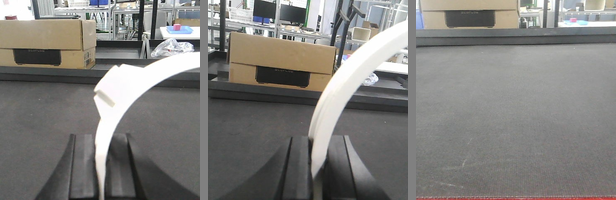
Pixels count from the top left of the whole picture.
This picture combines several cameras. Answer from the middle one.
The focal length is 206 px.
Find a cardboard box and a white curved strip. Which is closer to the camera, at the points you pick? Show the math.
Cardboard box: pixel (281, 63), depth ≈ 90.0 cm
White curved strip: pixel (351, 71), depth ≈ 8.5 cm
Depths: 8.5 < 90.0
Closer: white curved strip
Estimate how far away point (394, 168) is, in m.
0.653
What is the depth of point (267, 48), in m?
0.872
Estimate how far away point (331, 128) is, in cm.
8.8
